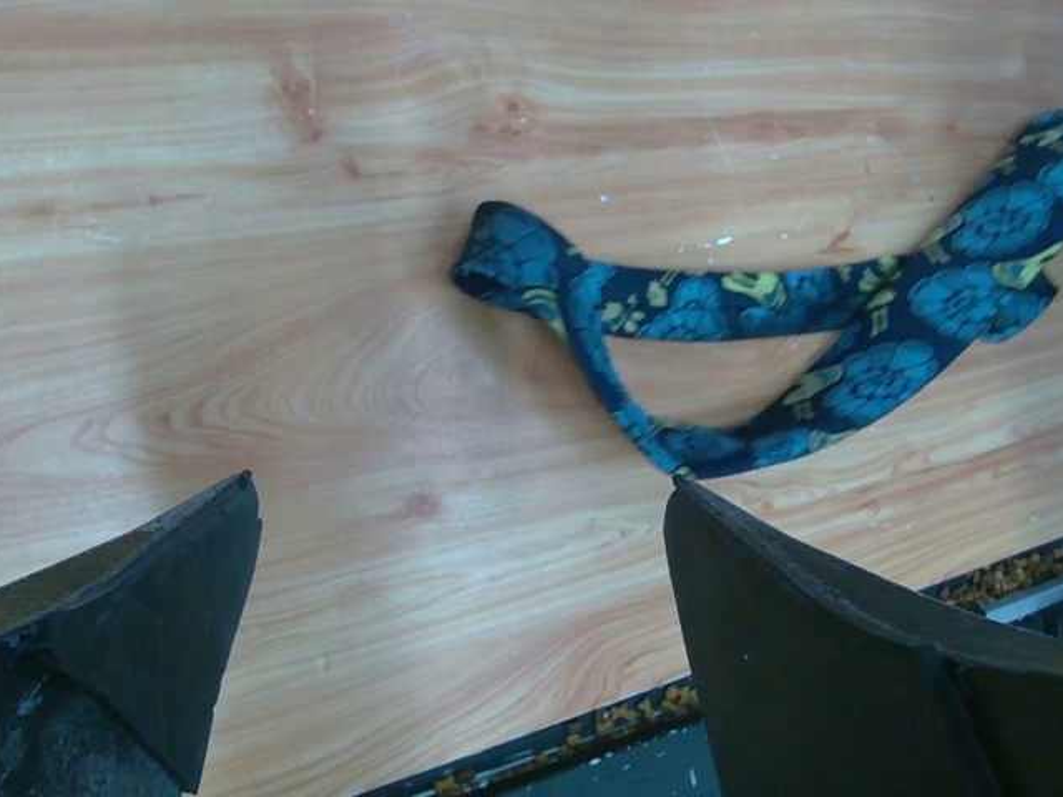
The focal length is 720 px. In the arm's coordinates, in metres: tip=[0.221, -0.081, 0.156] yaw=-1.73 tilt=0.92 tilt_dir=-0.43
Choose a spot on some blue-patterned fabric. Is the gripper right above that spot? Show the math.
Blue-patterned fabric: at (940, 298)
Going straight down, the gripper lands at: (336, 440)
Error right in the image: about 0.289 m
Error up in the image: about 0.071 m
Image right, in the arm's axes = (cos(yaw), sin(yaw)) = (cos(-1.73), sin(-1.73)) = (-0.159, -0.987)
Image up, in the arm's axes = (-sin(yaw), cos(yaw)) = (0.987, -0.159)
Move = error right * image right + error up * image up = 0.289 * (-0.159, -0.987) + 0.071 * (0.987, -0.159) = (0.024, -0.297) m
Target = tip + move = (0.221, -0.081) + (0.024, -0.297) = (0.245, -0.378) m
Distance to move = sqrt(0.024^2 + (-0.297)^2) = 0.298 m
Lined up (within 0.02 m)? 0.298 >= 0.02, so no
